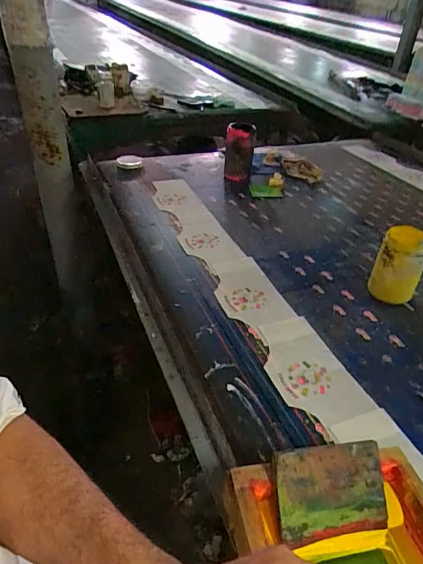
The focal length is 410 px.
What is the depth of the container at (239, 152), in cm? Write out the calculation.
Endpoints: (242, 122), (235, 183)
Actual size ≈ 20.6 cm
Size in pixels = √((242 − 235)² + (183 − 122)²) = 61 px
Depth = focal length × actual size ÷ size in pixels = 410 × 20.6 ÷ 61 = 138.5 cm
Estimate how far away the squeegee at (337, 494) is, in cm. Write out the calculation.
Endpoints: (277, 500), (383, 487)
Actual size ≈ 13.0 cm
Size in pixels = √((383 − 277)² + (500 − 487)²) = 107 px
Depth = focal length × actual size ÷ size in pixels = 410 × 13.0 ÷ 107 = 49.8 cm
